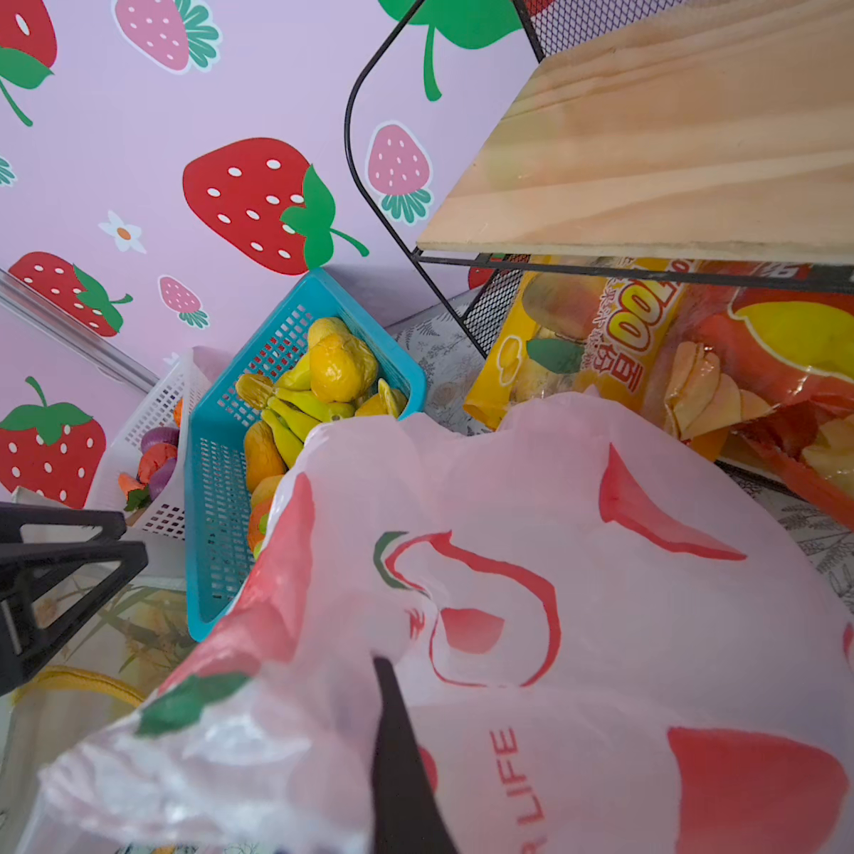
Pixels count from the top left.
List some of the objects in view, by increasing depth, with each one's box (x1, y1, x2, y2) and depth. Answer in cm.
- yellow snack bag: [464, 258, 695, 429], 29.9 cm
- blue plastic basket: [185, 270, 427, 641], 43.8 cm
- yellow toy fruit: [310, 332, 379, 403], 46.9 cm
- yellow toy fruit: [262, 409, 303, 466], 54.5 cm
- yellow toy fruit: [276, 387, 355, 422], 55.5 cm
- yellow toy fruit: [243, 421, 287, 492], 56.1 cm
- yellow toy fruit: [277, 352, 311, 391], 57.4 cm
- yellow toy fruit: [235, 373, 275, 410], 57.9 cm

